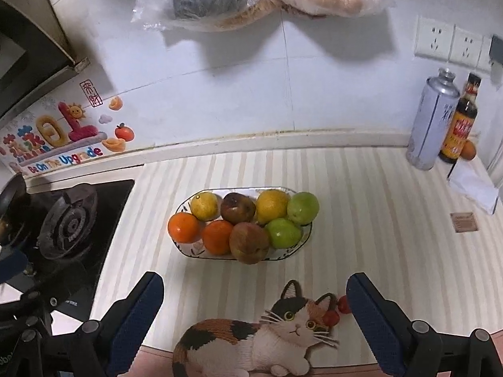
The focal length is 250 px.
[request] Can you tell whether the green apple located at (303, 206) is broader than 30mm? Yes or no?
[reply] yes
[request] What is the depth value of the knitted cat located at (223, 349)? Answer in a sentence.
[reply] From where the picture was taken, the knitted cat located at (223, 349) is about 358mm away.
